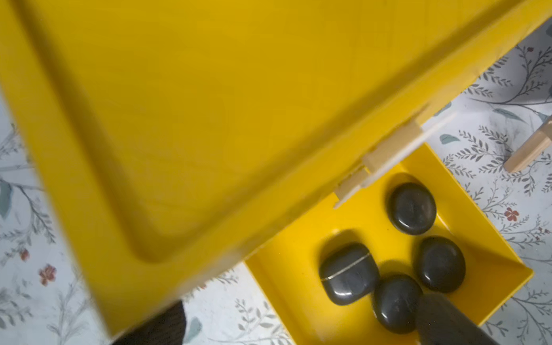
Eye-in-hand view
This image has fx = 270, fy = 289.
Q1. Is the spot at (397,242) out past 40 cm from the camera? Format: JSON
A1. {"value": false}

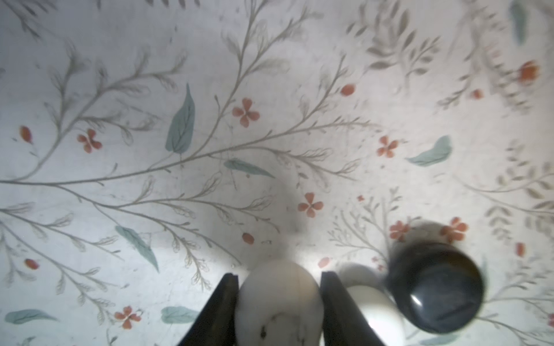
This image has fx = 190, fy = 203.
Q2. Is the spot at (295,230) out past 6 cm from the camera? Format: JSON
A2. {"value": true}

